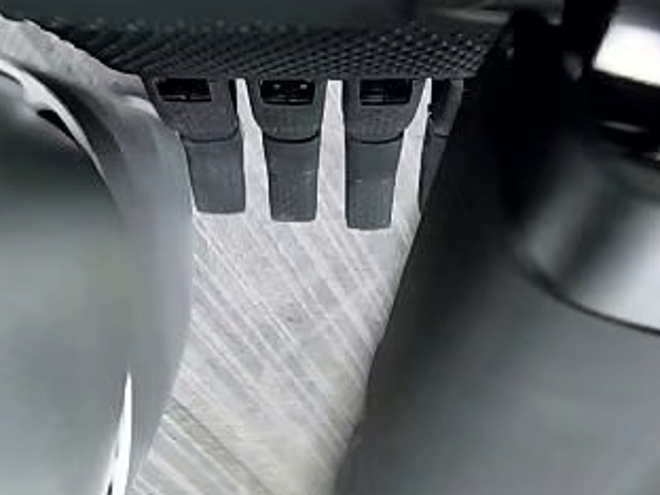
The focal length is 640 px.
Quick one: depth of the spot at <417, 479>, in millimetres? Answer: ~70 millimetres
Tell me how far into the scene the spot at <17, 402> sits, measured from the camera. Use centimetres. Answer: ~10.9 centimetres
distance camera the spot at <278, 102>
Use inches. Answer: ~4.7 inches
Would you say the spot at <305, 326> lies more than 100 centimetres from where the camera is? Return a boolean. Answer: false
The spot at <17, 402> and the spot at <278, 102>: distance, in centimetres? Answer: ~6.8 centimetres
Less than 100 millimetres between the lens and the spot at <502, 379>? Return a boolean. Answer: true
